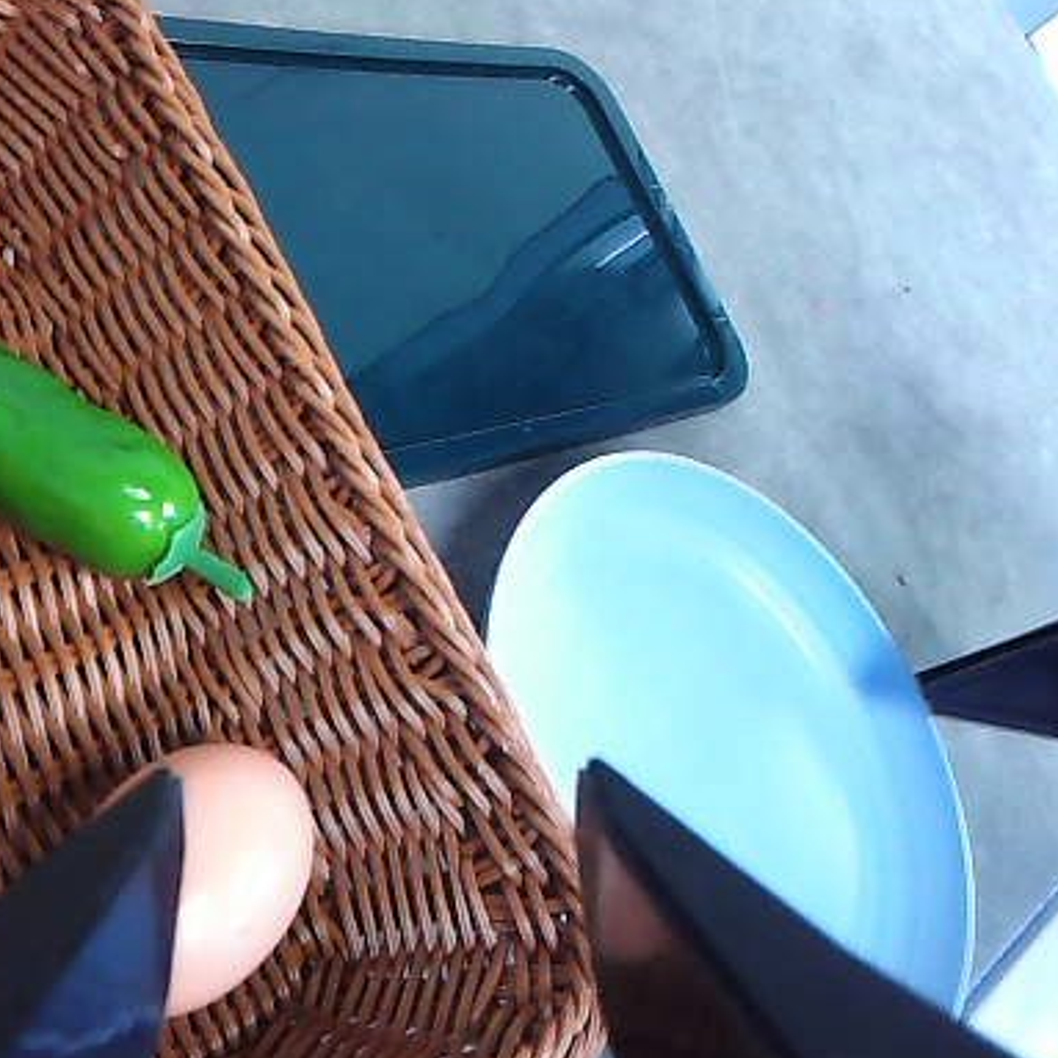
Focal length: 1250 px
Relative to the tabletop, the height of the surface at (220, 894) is 2 in.
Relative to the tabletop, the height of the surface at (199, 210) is 2 in.
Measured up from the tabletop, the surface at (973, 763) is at 0 in.
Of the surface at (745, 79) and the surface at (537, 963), the surface at (537, 963) is higher.
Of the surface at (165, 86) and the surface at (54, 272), the surface at (165, 86) is higher.
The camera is 11 in above the tabletop.
